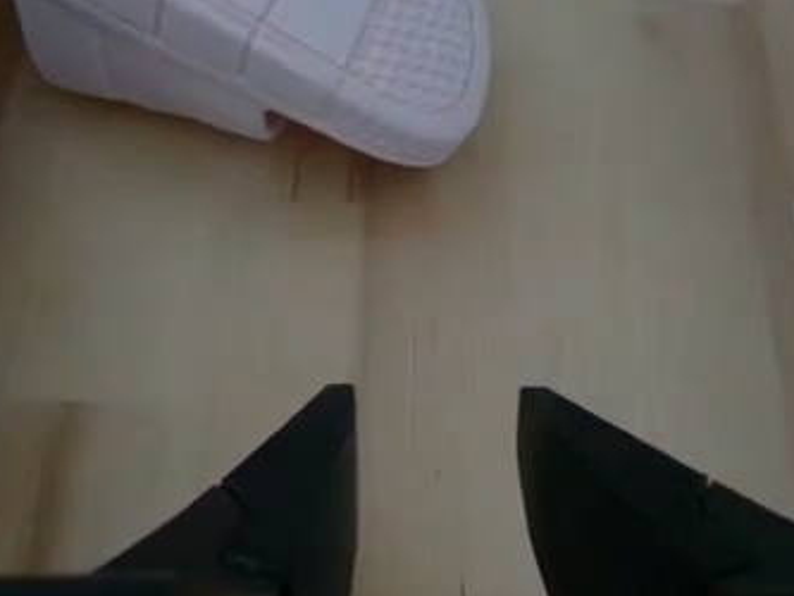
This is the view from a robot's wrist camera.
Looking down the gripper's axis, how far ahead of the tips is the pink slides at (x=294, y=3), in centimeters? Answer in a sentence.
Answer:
In the pointing direction, the distance still to close between the jaws and the pink slides at (x=294, y=3) is 10.2 centimeters.
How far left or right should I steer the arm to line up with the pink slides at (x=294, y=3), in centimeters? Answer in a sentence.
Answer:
The lateral offset of the pink slides at (x=294, y=3) from the gripper fingertips is 2.9 centimeters to the left.
